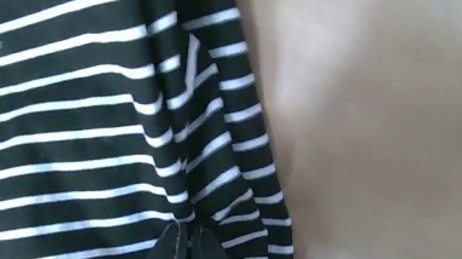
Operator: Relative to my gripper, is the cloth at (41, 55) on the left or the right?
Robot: left
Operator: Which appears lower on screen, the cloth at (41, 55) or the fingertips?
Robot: the fingertips
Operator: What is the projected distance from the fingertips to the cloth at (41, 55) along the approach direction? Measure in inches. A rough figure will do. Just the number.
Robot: 2
